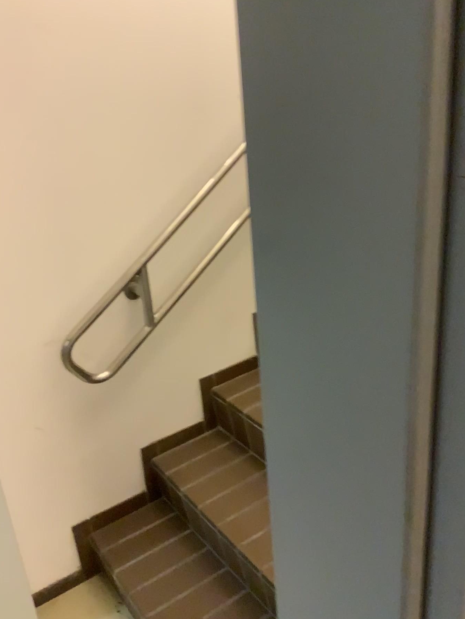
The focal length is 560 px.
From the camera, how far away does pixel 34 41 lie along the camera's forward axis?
144 centimetres

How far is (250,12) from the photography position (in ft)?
1.50

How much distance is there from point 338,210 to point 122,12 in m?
1.40

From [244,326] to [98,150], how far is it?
865 millimetres

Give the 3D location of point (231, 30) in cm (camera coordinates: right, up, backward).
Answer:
(0, 88, -173)

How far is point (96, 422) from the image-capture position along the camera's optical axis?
187 cm

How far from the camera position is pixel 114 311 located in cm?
180

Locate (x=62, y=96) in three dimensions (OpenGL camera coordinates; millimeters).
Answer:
(-468, 590, -1520)

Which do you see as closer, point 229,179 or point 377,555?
point 377,555

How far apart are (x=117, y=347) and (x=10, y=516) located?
611 millimetres

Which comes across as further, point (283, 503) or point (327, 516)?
point (283, 503)

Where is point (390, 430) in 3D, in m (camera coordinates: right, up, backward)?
(0.13, -0.10, -0.46)

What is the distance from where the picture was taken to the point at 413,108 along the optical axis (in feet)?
1.16

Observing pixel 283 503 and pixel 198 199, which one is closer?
pixel 283 503

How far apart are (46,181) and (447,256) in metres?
1.39

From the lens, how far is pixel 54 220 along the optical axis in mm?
1603

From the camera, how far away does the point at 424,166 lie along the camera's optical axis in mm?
364

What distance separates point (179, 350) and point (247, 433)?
379 millimetres

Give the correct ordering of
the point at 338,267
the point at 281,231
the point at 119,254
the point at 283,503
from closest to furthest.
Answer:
the point at 338,267, the point at 281,231, the point at 283,503, the point at 119,254

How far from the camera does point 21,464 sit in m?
1.75

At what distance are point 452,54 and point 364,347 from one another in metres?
0.22

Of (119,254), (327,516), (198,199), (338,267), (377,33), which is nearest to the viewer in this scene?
(377,33)

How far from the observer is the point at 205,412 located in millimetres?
2146
